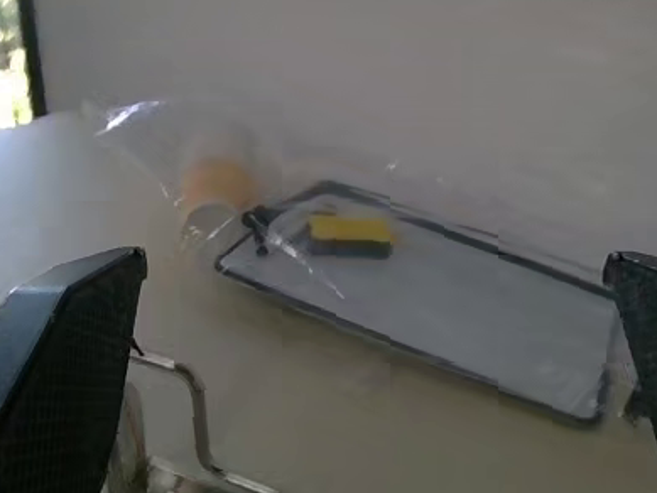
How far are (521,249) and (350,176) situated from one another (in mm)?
180

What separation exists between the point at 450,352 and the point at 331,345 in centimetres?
8.1

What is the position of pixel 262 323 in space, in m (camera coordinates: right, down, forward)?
(-0.049, 0.057, 0.494)

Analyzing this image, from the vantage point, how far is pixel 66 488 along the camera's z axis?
7.1 cm

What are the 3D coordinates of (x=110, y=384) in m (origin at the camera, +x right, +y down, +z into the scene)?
(-0.028, 0.018, 0.085)

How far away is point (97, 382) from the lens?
0.080m

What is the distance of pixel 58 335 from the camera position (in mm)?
70

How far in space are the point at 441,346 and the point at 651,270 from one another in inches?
15.06

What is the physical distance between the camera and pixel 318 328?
49.4 cm

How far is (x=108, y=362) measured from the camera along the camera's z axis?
0.279 ft

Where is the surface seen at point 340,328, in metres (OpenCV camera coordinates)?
(0.008, 0.058, 0.481)

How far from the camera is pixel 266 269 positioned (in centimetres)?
52.7

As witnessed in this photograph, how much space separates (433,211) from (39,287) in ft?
1.824

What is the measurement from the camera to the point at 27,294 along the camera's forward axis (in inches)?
3.00

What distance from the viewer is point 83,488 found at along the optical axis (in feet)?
0.247

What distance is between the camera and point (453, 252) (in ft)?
1.870

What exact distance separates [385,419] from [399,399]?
0.070 feet
